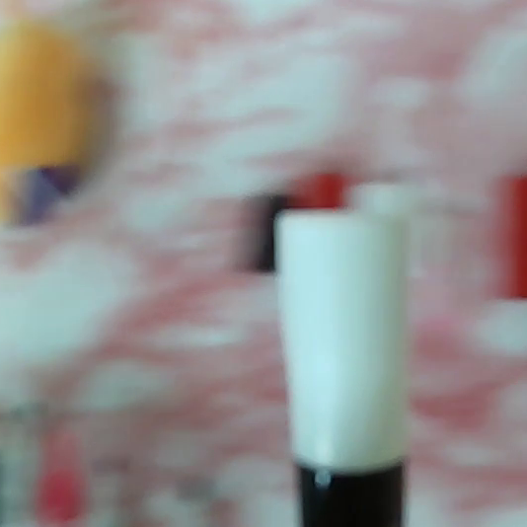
> Length of the white cap at <340, 262>? Report lengths in meters. Roughly is fine.
about 0.03 m
> How far is the white cap at <340, 262> from where the picture was taken? Report lengths in meters. Roughly is fine.
about 0.08 m
